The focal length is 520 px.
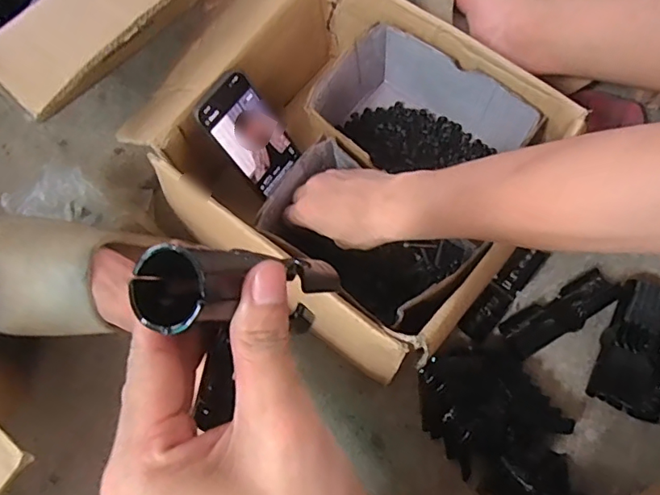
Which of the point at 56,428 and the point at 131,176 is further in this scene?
the point at 131,176

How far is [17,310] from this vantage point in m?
0.458

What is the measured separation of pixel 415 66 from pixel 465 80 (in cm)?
6.6

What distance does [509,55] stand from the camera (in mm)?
569

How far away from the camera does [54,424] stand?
0.532m

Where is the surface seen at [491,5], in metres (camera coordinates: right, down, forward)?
(0.180, -0.270, 0.576)

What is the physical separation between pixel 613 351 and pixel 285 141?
419 millimetres

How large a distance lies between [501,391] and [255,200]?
1.072 ft

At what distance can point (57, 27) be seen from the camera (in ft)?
1.702

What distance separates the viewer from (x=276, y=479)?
16.9 centimetres

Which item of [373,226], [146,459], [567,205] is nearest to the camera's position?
[146,459]

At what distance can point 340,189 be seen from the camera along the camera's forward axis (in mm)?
462

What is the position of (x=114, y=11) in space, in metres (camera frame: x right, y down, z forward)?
(-0.218, -0.239, 0.523)

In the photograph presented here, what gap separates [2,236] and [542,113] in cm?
51.8

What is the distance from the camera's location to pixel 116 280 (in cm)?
46.2

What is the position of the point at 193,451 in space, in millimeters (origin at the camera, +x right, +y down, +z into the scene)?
(-46, 69, 176)

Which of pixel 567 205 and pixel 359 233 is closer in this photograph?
pixel 567 205

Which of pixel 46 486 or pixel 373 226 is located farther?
pixel 46 486

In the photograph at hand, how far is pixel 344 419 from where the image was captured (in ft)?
1.746

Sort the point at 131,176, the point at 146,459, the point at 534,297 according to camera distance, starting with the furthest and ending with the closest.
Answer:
the point at 131,176 > the point at 534,297 > the point at 146,459

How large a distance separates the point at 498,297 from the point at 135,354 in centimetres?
45.9

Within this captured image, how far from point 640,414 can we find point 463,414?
0.188 meters

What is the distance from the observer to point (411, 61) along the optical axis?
592mm
